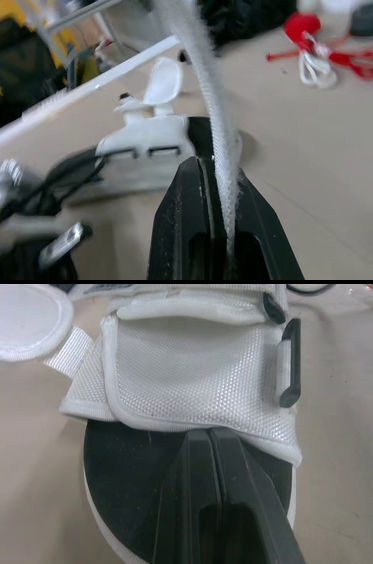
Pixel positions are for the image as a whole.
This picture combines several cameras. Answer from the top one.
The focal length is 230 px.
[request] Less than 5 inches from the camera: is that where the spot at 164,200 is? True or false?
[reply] true
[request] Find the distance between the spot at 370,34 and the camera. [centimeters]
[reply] around 32.1 centimeters
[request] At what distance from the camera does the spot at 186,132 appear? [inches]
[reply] around 10.4 inches
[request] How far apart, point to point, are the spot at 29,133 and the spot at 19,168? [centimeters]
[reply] around 37.0 centimeters
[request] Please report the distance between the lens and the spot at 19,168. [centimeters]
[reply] around 22.4 centimeters
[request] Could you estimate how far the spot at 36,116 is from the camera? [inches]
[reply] around 24.0 inches
